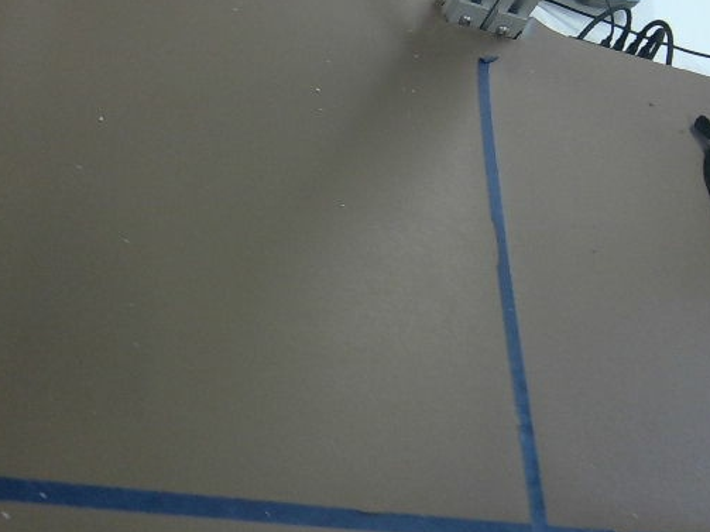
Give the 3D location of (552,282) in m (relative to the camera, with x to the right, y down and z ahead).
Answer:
(0.131, 0.011, 0.445)

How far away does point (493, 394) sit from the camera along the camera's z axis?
15.49 inches

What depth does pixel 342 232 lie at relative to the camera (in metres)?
0.409

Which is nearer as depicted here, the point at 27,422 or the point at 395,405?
the point at 27,422

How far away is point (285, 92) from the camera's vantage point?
17.48 inches

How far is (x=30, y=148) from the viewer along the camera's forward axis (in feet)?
1.198

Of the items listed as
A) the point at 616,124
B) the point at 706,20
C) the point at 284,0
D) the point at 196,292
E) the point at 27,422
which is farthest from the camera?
the point at 706,20

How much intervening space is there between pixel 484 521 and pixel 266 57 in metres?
0.325

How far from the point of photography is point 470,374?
0.394m

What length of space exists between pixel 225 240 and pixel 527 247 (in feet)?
0.674

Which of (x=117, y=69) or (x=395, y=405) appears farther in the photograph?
(x=117, y=69)

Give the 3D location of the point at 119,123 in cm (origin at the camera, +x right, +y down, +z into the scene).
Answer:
(-14.4, -8.7, 39.1)

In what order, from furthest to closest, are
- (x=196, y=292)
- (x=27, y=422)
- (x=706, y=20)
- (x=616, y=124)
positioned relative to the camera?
(x=706, y=20) → (x=616, y=124) → (x=196, y=292) → (x=27, y=422)

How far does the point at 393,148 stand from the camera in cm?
45.2

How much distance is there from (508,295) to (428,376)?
3.32 inches

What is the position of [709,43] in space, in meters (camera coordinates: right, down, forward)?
(0.433, -0.273, 0.815)

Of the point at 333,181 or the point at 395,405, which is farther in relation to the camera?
the point at 333,181

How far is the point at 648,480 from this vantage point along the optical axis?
402 millimetres

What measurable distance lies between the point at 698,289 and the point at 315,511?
0.326 metres

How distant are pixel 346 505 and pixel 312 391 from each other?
60 millimetres

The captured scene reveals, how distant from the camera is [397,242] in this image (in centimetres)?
41.9

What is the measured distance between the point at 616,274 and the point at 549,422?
0.424 feet

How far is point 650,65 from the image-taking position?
1.944ft
